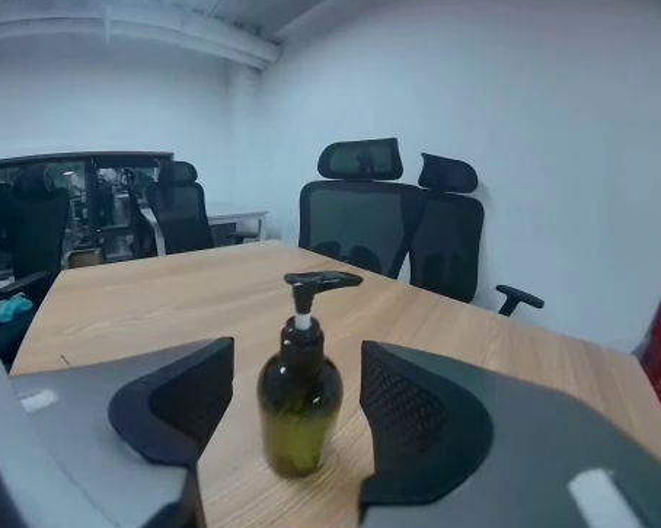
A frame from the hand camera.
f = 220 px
Given the dark olive pump bottle located at (302, 406) and the surface at (268, 170), the farther one from the lens is the surface at (268, 170).
Measured in 3D, the distance from the table located at (417, 341) to the dark olive pump bottle located at (302, 406) is 278 mm.
Of the table located at (417, 341) and the surface at (210, 252), the one in front from the camera's view is the table located at (417, 341).
Out of the surface at (268, 146) and the surface at (379, 74), closest to the camera is the surface at (379, 74).
